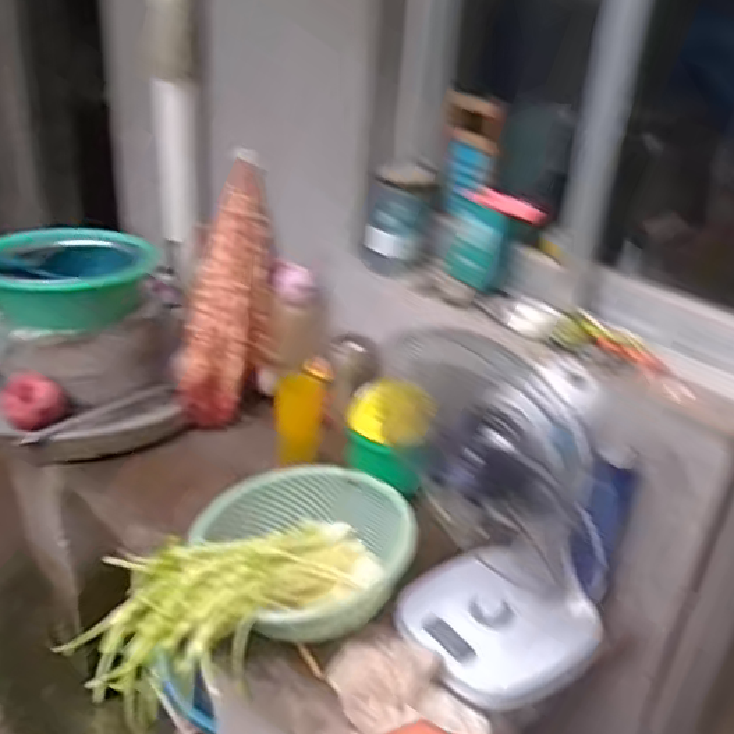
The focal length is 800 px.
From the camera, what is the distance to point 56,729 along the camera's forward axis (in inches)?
71.27

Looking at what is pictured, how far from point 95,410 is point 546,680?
3.058ft

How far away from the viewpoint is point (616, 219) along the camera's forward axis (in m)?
1.229

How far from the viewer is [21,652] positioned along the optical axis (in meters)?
1.806

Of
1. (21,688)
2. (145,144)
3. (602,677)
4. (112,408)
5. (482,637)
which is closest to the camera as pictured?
(482,637)

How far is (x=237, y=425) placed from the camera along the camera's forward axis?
1605mm

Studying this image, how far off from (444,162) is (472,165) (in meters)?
0.047

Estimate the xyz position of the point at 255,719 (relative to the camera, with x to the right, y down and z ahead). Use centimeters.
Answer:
(-14.0, 44.4, 99.5)

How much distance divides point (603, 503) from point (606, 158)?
0.493 metres

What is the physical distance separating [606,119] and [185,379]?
0.855 m

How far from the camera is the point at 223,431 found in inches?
62.35

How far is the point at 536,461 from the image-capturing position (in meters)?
0.896

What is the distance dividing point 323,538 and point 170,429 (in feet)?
1.572

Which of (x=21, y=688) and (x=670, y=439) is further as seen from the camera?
(x=21, y=688)

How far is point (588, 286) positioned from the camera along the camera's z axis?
1258 mm

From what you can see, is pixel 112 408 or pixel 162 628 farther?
pixel 112 408

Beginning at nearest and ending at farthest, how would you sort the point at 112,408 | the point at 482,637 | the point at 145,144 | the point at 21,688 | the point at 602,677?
1. the point at 482,637
2. the point at 602,677
3. the point at 112,408
4. the point at 21,688
5. the point at 145,144

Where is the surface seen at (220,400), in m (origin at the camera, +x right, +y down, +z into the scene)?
(-0.285, 0.067, 1.566)

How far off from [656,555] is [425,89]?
847mm

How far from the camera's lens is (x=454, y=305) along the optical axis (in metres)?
1.352

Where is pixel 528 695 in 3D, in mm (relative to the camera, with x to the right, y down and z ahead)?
(203, 414, 996)

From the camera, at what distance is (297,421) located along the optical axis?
141.1cm

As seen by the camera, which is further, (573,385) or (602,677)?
(602,677)
